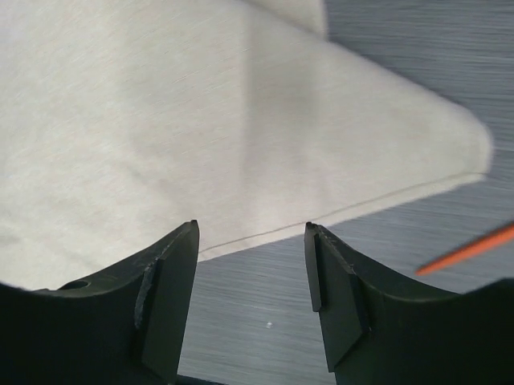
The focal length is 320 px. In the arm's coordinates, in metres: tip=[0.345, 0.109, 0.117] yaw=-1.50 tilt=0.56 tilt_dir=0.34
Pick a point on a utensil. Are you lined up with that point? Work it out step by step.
Utensil: pixel (470, 250)
Going straight down, the gripper lands at: (275, 173)
Error right in the picture ~ 0.151 m
Error up in the picture ~ -0.052 m
Picture right, in the arm's axes = (cos(yaw), sin(yaw)) = (cos(-1.50), sin(-1.50)) = (0.071, -0.997)
Picture up, in the arm's axes = (-sin(yaw), cos(yaw)) = (0.997, 0.071)
Move = error right * picture right + error up * picture up = 0.151 * (0.071, -0.997) + (-0.052) * (0.997, 0.071) = (-0.041, -0.154) m
Target = tip + move = (0.345, 0.109) + (-0.041, -0.154) = (0.304, -0.045) m
Length of the move = sqrt((-0.041)**2 + (-0.154)**2) = 0.159 m
Lined up (within 0.02 m)? 0.159 >= 0.02, so no
